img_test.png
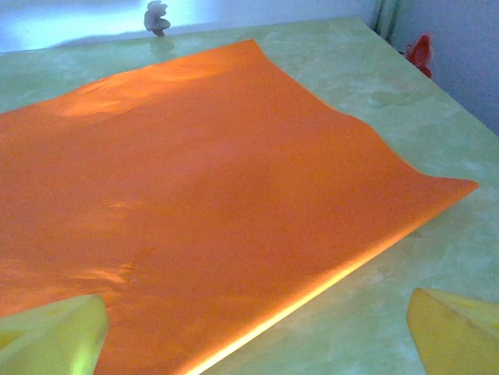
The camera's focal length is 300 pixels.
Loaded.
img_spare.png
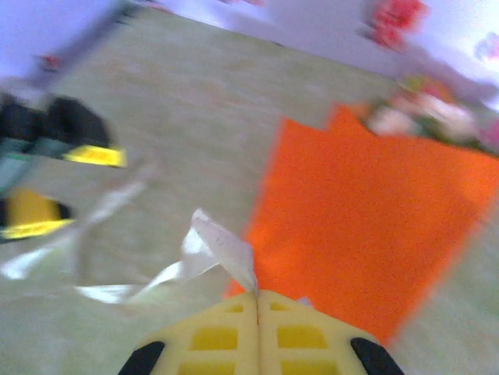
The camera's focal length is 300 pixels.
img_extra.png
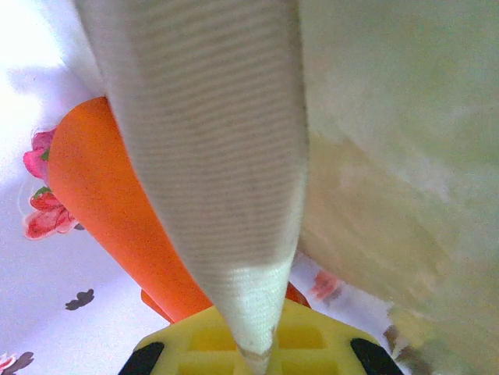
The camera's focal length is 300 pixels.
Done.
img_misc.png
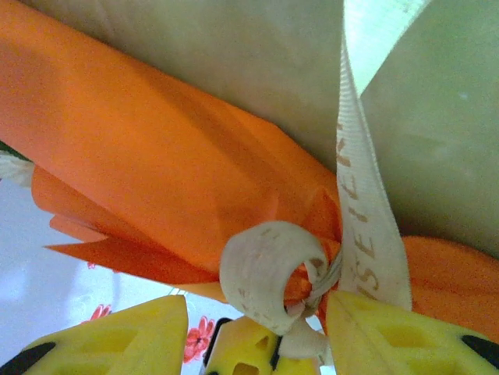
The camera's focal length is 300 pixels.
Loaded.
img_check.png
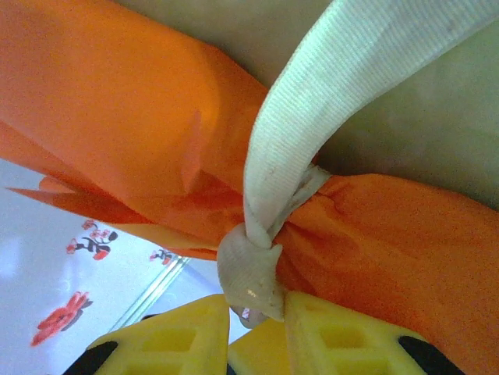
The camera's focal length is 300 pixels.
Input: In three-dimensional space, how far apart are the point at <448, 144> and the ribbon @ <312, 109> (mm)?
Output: approx. 39mm
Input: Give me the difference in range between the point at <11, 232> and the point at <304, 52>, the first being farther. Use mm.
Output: approx. 333mm
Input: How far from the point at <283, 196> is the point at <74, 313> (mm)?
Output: approx. 673mm
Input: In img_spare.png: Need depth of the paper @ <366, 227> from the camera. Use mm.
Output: approx. 389mm
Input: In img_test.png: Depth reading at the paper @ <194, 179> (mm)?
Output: approx. 221mm
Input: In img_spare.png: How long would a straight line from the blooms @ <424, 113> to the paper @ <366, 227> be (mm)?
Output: approx. 198mm
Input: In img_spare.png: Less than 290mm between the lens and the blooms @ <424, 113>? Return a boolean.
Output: false
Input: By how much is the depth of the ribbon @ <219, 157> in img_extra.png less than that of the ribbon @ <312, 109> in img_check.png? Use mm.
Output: 21mm
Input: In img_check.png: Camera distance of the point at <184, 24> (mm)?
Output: approx. 112mm
